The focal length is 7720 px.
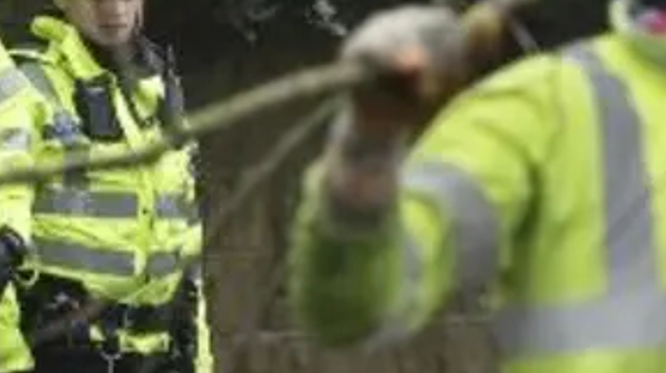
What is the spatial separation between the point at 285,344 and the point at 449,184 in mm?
10623

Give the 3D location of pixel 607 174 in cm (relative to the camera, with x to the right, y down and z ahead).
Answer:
(28, -1, 801)

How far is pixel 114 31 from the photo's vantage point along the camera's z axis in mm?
15444

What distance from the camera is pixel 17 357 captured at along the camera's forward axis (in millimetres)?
15413

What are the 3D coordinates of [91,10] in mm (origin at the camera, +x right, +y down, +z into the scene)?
(-481, -350, 15382)

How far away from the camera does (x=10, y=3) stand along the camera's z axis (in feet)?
55.1

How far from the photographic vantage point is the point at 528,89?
808cm

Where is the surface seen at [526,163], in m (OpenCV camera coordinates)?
(0.20, -0.02, 8.00)

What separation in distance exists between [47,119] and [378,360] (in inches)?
160

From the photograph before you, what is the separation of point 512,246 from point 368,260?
0.48 meters

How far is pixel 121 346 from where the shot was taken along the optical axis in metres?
15.4

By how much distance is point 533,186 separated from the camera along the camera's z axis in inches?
316

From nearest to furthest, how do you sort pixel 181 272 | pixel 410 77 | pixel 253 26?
pixel 410 77, pixel 181 272, pixel 253 26

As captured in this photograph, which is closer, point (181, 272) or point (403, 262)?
point (403, 262)

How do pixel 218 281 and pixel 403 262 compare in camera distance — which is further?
pixel 218 281

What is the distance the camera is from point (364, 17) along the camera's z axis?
1851 cm

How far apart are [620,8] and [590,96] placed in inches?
11.8

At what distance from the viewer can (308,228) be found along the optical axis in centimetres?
763

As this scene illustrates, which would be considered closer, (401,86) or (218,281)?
(401,86)

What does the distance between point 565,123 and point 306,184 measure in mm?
343

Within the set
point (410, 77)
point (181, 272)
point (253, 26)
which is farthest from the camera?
point (253, 26)

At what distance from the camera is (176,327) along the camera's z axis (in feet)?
51.2

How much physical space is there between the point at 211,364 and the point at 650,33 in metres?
8.54
